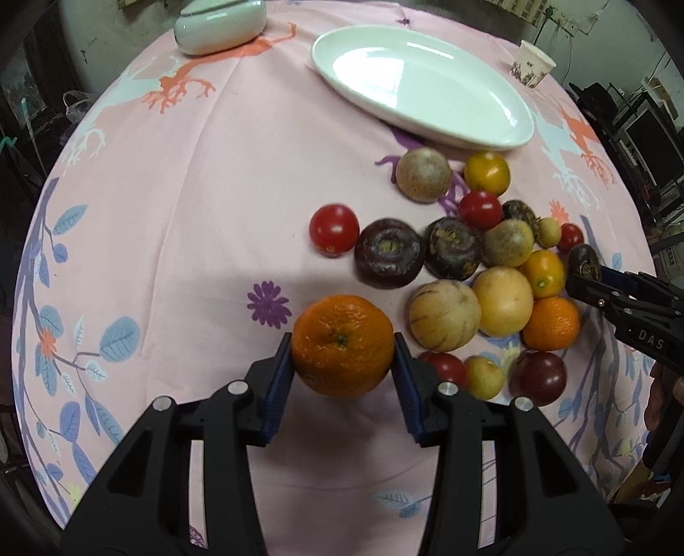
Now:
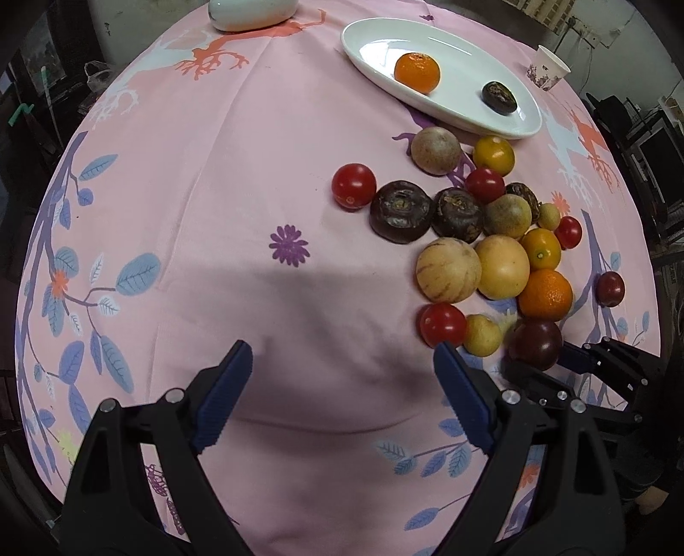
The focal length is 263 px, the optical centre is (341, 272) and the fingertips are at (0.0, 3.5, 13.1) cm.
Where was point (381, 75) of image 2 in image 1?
[356, 93]
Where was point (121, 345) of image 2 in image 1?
[114, 412]
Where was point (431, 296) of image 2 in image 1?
[427, 347]
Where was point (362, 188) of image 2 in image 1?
[343, 233]
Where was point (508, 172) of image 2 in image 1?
[504, 191]
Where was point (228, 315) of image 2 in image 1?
[213, 381]
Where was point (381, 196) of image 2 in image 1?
[365, 239]
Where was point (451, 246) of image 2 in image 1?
[446, 294]
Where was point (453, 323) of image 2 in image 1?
[452, 374]
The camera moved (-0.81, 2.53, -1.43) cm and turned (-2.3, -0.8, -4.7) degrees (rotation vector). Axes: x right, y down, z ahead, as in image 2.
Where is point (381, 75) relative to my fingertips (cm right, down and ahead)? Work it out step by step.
Same point in image 1: (356, 93)
Lens distortion: too large to triangulate
Estimated depth ≈ 17.4 cm
Right of the camera ≈ 3.3 cm
Down from the camera ≈ -16.6 cm
From the fingertips = (right, down, depth) − fingertips = (3.3, -16.6, 17.4) − (0.0, 3.5, 13.1) = (3.3, -20.1, 4.3) cm
Would closing now pinch that exact spot? no
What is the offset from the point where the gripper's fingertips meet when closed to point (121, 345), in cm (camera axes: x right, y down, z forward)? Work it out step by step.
Same point in image 1: (114, 412)
Lens distortion: too large to triangulate
Estimated depth ≈ 12.4 cm
Right of the camera ≈ -14.7 cm
Down from the camera ≈ 4.9 cm
From the fingertips = (right, down, depth) − fingertips = (-14.7, 4.9, 12.4) − (0.0, 3.5, 13.1) = (-14.7, 1.4, -0.7) cm
Would closing now pinch that exact spot? no
